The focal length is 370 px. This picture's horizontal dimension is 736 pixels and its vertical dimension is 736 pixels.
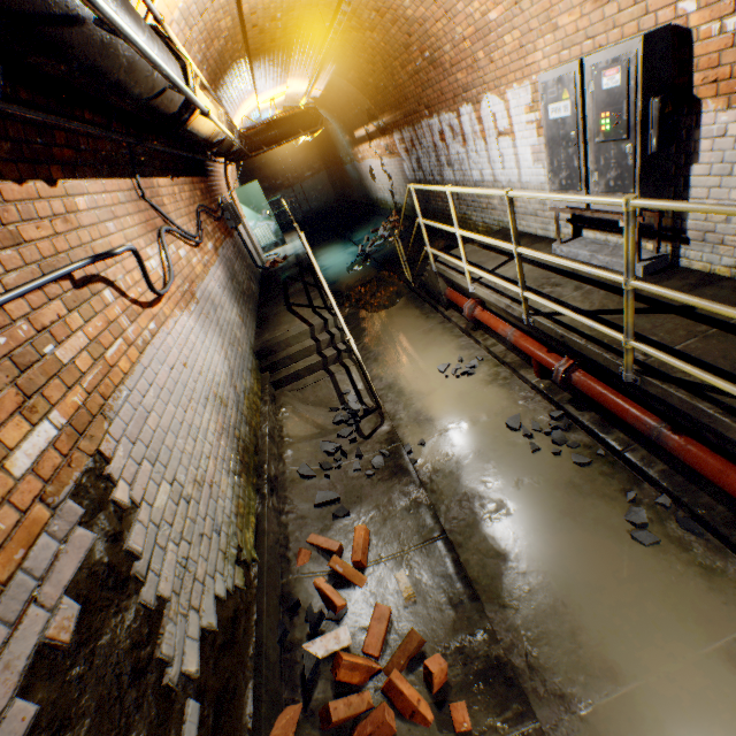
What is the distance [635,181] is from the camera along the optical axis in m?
3.25

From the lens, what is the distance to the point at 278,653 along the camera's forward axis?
2.44 meters

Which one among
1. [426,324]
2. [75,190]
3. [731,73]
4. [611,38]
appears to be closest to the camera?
[75,190]

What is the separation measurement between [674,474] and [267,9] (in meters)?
6.76

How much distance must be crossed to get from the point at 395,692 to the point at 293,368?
4012 mm

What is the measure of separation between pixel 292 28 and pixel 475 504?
7225 mm

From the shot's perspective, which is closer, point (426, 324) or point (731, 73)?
point (731, 73)

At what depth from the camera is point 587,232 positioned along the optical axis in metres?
4.48

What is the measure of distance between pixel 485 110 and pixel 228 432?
5496 millimetres

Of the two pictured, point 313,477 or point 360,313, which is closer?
point 313,477

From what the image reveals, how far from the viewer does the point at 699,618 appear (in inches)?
88.5

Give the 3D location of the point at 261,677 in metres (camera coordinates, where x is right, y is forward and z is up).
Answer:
(-0.63, 2.18, -1.84)

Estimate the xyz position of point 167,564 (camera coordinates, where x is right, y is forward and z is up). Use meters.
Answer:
(-1.06, 1.95, -1.04)

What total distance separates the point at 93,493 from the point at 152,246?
2.61m

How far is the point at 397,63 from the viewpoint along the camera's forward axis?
6.43 metres

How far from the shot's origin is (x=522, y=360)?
460 cm

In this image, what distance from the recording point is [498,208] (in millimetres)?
6117

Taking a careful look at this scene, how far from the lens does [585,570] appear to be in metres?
2.66

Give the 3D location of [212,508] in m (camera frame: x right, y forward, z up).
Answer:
(-1.11, 2.63, -1.01)

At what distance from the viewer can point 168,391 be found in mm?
2727

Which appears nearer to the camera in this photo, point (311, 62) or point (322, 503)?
point (322, 503)

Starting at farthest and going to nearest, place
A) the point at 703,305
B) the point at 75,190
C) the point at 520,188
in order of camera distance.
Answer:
the point at 520,188 > the point at 75,190 > the point at 703,305

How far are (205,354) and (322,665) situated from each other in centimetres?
282
